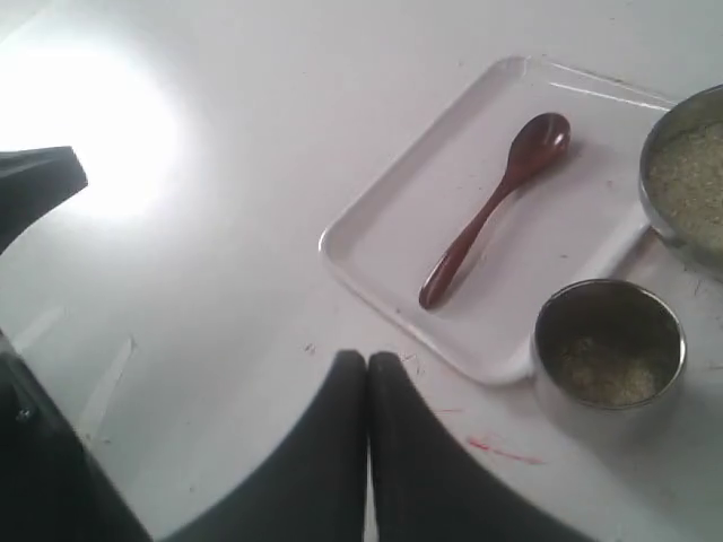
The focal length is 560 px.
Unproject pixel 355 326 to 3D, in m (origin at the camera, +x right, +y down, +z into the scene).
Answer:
(-0.004, 0.060, 0.409)

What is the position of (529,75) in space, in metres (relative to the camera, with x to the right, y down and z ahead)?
(0.155, -0.157, 0.515)

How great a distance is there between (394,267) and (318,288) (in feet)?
0.210

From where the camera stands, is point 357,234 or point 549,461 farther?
point 357,234

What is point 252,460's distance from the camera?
37.7 cm

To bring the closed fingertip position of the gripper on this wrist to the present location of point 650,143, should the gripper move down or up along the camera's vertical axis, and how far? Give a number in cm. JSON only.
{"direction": "up", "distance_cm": 9.6}

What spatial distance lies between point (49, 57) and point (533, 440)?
0.889 meters

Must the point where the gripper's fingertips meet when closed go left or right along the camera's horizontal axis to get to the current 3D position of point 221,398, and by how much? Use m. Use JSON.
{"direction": "left", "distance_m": 0.101}

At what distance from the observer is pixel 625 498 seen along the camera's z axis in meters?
0.297

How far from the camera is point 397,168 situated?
0.496 m

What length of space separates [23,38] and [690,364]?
1056 millimetres

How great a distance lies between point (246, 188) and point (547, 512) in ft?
1.246

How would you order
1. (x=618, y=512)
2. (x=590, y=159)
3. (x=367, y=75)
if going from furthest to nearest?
1. (x=367, y=75)
2. (x=590, y=159)
3. (x=618, y=512)

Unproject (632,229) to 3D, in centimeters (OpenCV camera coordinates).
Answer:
(18.6, -1.1, 38.5)

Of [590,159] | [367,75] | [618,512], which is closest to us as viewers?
[618,512]

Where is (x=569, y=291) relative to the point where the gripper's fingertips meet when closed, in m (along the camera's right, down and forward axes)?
(0.113, -0.007, 0.180)

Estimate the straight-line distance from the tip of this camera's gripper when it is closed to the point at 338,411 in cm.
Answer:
3.1

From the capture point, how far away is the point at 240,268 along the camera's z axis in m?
0.485

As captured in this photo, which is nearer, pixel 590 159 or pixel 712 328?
pixel 712 328

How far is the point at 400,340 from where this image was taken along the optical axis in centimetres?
39.0

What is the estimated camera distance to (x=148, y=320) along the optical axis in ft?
1.587

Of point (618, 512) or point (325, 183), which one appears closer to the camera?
point (618, 512)

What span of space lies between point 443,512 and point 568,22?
0.574 meters

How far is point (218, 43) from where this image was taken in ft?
2.392

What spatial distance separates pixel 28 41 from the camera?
3.034 ft

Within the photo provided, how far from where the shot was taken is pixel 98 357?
47.6 centimetres

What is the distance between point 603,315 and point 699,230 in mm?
82
